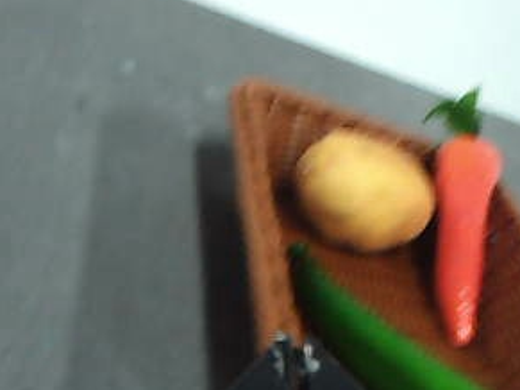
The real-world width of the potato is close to 8.2 cm.
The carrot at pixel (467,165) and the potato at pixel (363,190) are 9.0 cm apart.
